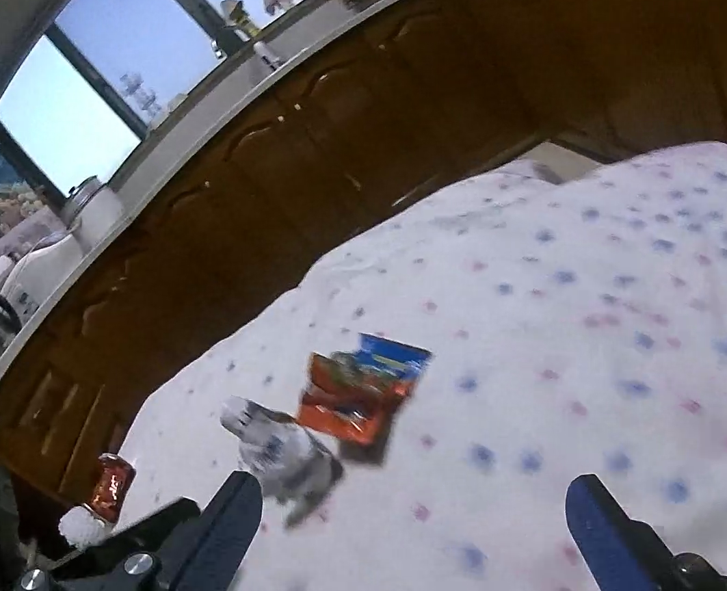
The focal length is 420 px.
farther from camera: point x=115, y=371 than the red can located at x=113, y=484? yes
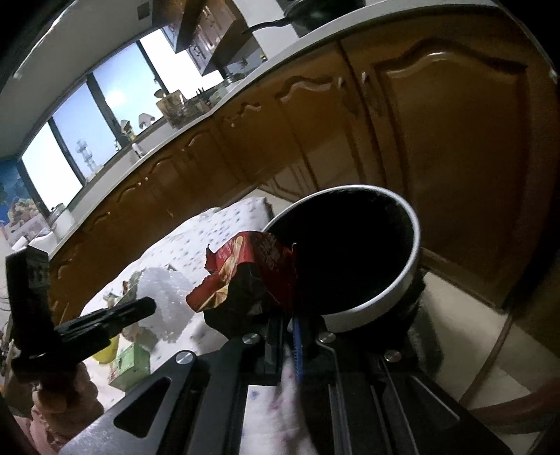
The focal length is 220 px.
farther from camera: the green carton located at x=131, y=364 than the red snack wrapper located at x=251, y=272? yes
